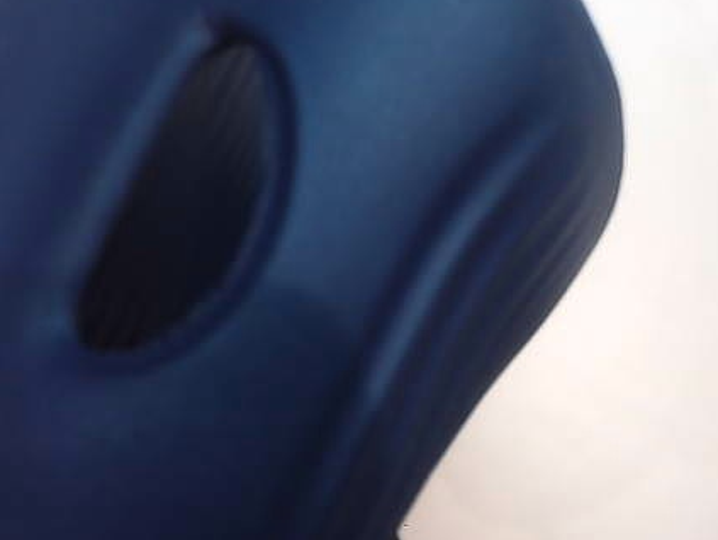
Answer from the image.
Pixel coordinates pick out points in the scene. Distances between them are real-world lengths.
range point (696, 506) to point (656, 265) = 7.8 cm
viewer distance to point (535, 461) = 24.5 cm
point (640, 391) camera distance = 24.8 cm
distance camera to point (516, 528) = 24.2 cm
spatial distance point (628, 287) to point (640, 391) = 3.4 cm
